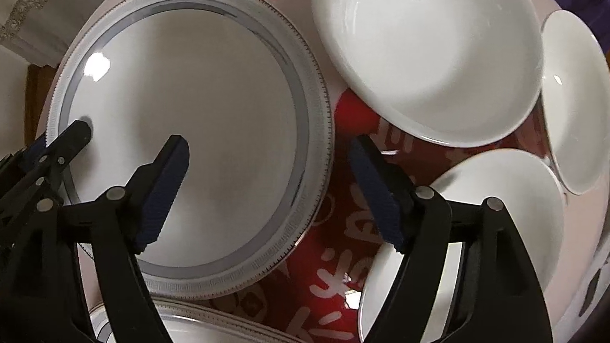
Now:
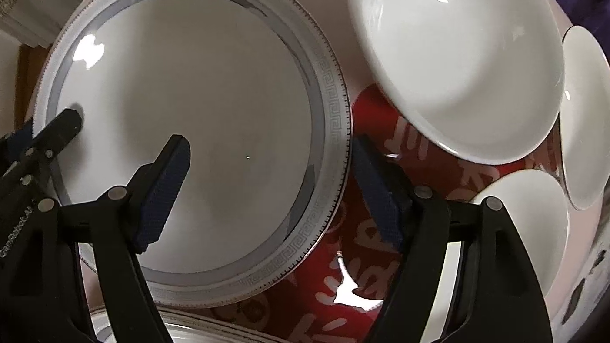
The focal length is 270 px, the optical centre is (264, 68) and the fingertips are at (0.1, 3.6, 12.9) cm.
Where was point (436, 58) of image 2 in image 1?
[415, 57]
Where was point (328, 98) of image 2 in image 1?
[311, 101]
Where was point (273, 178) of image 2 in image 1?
[260, 174]
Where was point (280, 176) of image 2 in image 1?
[266, 172]
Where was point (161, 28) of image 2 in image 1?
[161, 44]
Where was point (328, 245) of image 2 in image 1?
[319, 237]
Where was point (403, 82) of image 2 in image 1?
[378, 81]
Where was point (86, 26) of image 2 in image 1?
[93, 44]
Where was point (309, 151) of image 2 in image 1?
[295, 150]
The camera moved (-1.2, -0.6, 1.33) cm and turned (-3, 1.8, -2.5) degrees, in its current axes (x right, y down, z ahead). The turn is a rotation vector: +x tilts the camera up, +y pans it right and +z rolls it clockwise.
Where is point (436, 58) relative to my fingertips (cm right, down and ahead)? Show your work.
Match in image 1: (415, 57)
Lens distortion: too large to triangulate
Depth: about 13.3 cm
Right of the camera: about 9.9 cm
Down from the camera: about -0.5 cm
From the fingertips = (right, down, depth) - fingertips = (9.9, -0.5, 13.3) - (0.1, 3.6, 12.9) = (9.8, -4.1, 0.4) cm
Between the fingers? no
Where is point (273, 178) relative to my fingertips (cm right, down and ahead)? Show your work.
Match in image 1: (260, 174)
Lens distortion: small
Without the rotation = (260, 174) rotated by (3, -1.8, 2.5) degrees = (247, 158)
Disparity in x = 247 - 273 = -26 px
Pixels from centre = 247 - 264 = -17 px
Depth = (focal length * move right - pixels from centre * move ahead) / disparity = (270 * (-1.2) - (-17) * 1.33) / (-26) = (-324 - (-22.61)) / (-26) = -301.39 / (-26) = 11.6 cm
Right of the camera: about 0.4 cm
Down from the camera: about 5.1 cm
From the fingertips = (right, down, depth) - fingertips = (0.4, 5.1, 11.6) - (0.1, 3.6, 12.9) = (0.3, 1.5, -1.3) cm
Between the fingers? maybe
